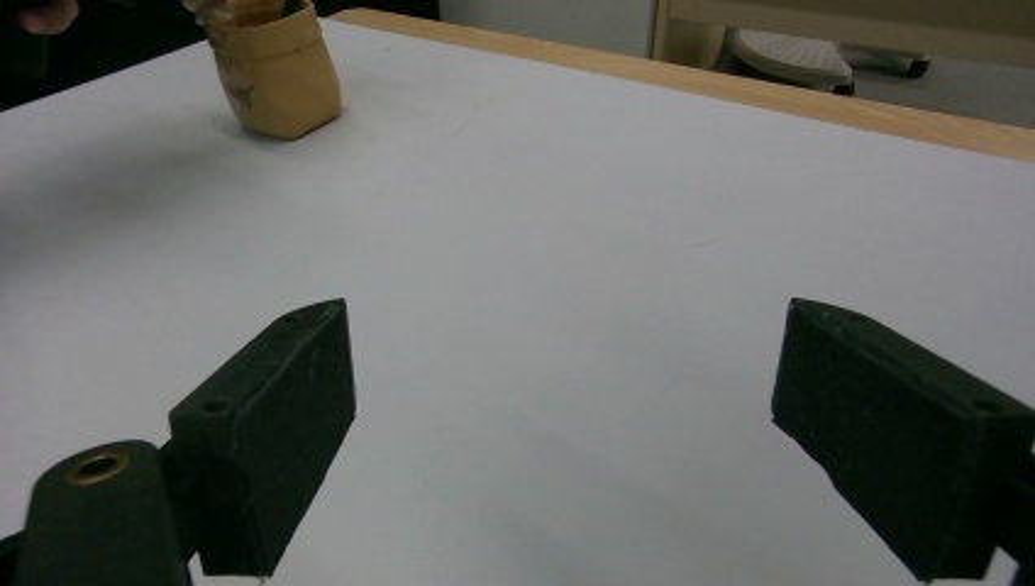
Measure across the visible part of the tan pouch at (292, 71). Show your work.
Real size ≈ 7.4 cm
Endpoints: (225, 89), (331, 61)
Size in the image = √((331 - 225)² + (89 - 61)²) = 110 px
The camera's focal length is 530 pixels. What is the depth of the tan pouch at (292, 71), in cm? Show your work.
Depth = focal length · real size / size in the image = 530 · 7.4 / 110 = 35.7 cm
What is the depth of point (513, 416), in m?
0.202
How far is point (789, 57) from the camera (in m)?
1.622
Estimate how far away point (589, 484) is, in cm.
18.1
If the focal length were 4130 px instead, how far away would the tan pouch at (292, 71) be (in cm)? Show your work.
Depth = focal length · real size / size in the image = 4130 · 7.4 / 110 = 277.8 cm
